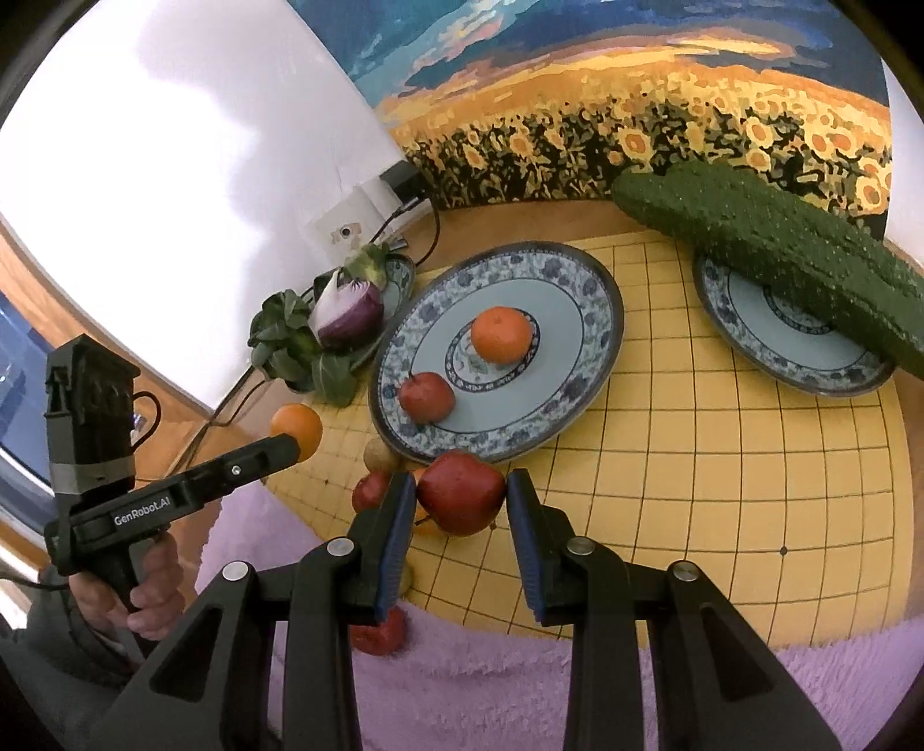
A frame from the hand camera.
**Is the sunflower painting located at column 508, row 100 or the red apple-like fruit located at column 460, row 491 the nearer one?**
the red apple-like fruit

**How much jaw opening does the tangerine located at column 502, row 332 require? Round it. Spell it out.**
four centimetres

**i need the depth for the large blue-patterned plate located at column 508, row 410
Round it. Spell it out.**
nineteen centimetres

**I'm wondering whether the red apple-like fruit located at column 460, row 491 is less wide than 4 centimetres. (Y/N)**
Y

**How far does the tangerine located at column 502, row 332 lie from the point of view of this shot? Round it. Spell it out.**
nineteen centimetres

